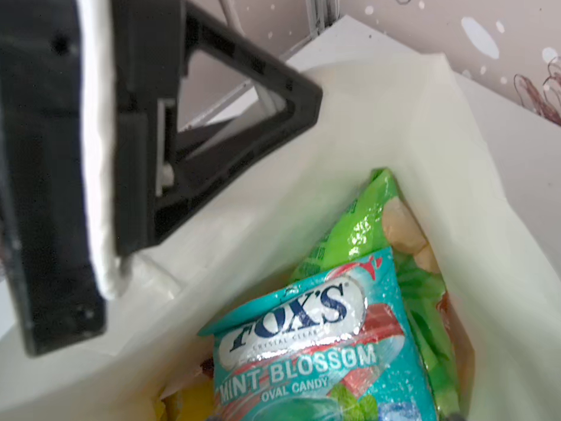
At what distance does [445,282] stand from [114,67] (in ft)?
0.734

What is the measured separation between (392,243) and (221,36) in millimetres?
162

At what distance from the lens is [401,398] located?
0.201 meters

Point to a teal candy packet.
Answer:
[321,379]

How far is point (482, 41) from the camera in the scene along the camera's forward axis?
0.490m

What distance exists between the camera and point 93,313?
85mm

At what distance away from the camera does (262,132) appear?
0.469ft

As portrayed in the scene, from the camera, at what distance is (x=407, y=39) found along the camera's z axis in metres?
0.586

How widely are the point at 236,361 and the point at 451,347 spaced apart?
12.7 centimetres

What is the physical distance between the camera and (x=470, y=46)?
50.8 cm

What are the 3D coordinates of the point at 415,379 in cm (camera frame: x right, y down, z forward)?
(7.1, 8.2, 20.0)

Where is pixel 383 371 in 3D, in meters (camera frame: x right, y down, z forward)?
(0.055, 0.079, 0.205)

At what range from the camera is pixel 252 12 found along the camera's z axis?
60.4 centimetres

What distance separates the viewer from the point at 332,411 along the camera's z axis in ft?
0.659

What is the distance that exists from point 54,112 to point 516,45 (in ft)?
1.769

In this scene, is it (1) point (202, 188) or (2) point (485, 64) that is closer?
(1) point (202, 188)

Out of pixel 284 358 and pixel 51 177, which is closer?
pixel 51 177

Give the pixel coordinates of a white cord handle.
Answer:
(91,103)
